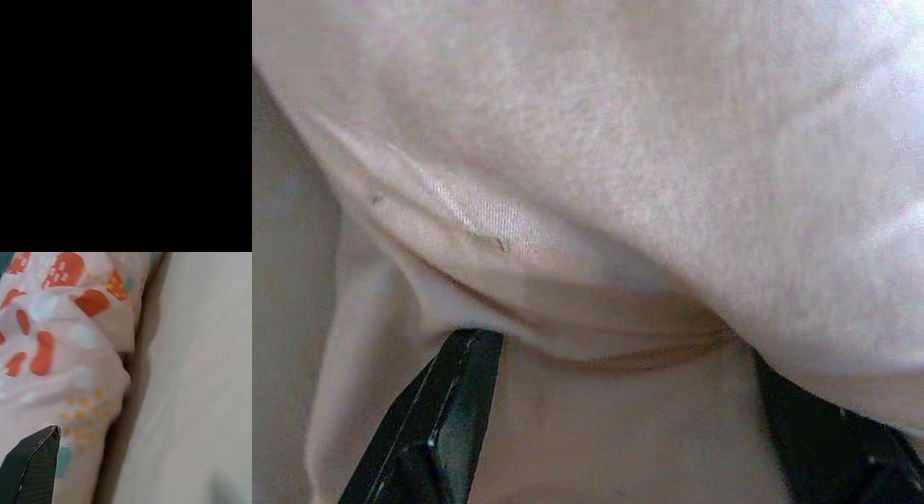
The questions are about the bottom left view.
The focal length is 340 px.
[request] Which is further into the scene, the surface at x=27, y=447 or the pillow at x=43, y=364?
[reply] pillow at x=43, y=364
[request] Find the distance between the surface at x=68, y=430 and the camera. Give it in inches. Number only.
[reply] 12.5
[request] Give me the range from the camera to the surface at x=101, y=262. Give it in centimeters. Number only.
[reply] 38.4
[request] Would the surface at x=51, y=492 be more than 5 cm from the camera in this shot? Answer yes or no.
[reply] yes
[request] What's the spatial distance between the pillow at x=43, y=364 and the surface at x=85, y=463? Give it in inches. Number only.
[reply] 4.1
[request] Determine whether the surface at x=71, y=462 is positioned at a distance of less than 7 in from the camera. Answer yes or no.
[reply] no
